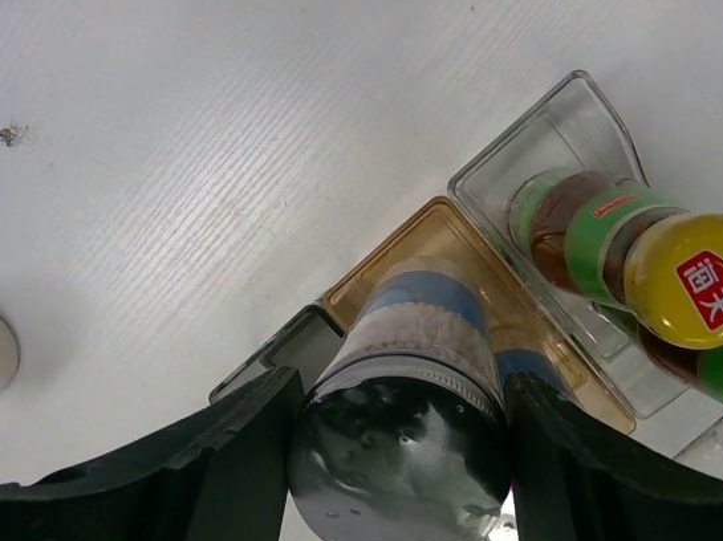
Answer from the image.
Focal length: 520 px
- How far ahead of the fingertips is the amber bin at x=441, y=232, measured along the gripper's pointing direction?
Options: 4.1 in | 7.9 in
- 4.1 in
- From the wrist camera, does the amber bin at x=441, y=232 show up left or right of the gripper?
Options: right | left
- right
